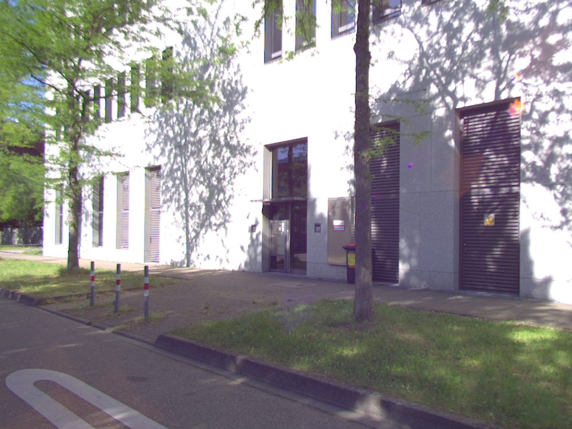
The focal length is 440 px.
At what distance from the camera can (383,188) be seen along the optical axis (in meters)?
11.7

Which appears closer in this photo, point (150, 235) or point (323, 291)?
point (323, 291)

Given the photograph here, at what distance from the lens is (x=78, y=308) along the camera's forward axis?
1029cm

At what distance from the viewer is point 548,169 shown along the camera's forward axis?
334 inches

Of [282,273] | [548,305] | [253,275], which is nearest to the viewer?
[548,305]

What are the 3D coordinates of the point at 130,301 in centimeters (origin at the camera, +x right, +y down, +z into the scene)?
(-368, 201, 1077)

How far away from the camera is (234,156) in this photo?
16.2 m

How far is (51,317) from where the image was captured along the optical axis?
9.47 m

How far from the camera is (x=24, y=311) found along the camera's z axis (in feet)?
33.8

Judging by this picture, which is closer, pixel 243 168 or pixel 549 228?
pixel 549 228

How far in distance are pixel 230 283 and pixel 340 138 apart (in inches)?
206

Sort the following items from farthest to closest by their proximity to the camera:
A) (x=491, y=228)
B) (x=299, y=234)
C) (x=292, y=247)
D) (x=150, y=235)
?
(x=150, y=235) → (x=299, y=234) → (x=292, y=247) → (x=491, y=228)

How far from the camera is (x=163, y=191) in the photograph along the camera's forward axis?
19.8 meters

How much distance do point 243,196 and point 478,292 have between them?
28.5 feet

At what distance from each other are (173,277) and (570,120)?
1253 cm

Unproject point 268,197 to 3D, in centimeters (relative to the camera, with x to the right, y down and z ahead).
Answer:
(-59, -57, 1509)

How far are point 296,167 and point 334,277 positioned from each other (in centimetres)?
998

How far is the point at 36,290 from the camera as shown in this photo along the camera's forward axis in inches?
491

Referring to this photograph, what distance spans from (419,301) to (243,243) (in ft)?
25.7

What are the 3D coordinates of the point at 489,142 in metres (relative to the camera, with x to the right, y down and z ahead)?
(4.64, -1.61, 9.67)

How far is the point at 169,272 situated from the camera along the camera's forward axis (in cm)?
1785

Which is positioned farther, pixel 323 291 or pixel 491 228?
pixel 323 291

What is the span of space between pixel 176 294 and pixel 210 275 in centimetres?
449
